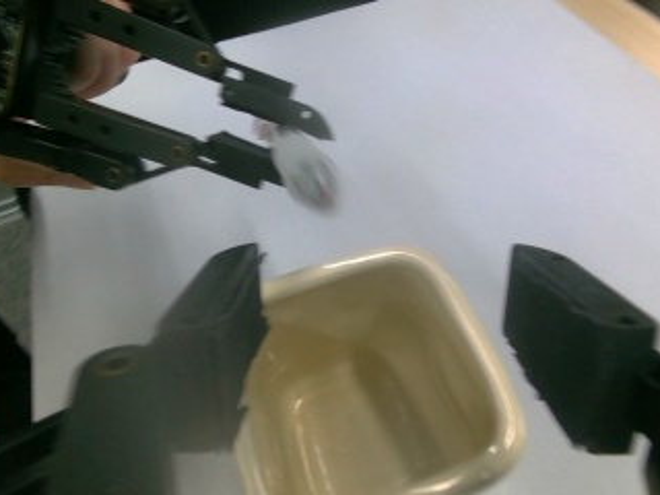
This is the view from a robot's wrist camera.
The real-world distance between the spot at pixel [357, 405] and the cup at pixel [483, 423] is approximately 0.11 m.
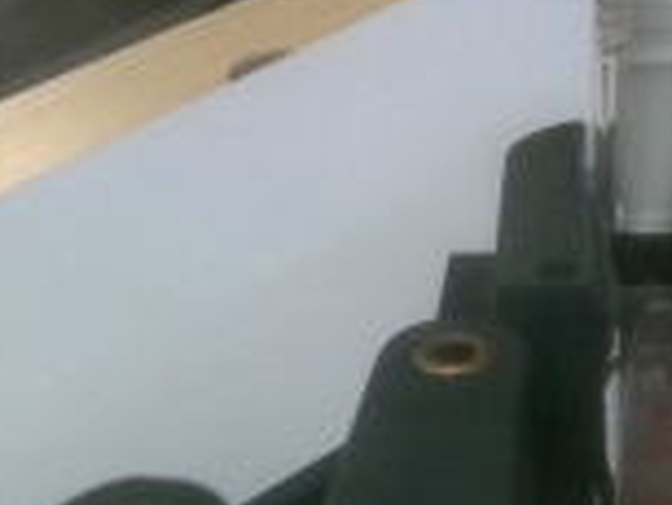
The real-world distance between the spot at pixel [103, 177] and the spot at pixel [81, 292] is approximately 0.07 m.
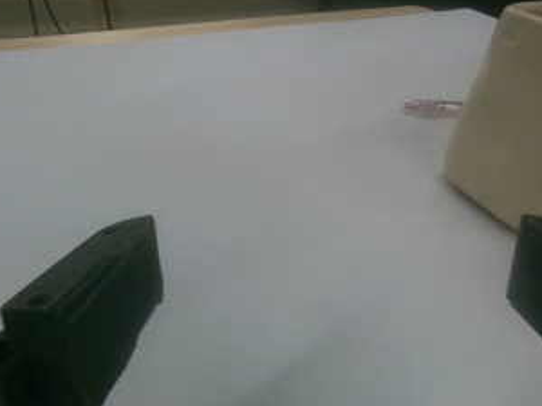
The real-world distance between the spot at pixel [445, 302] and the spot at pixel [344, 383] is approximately 0.07 m.
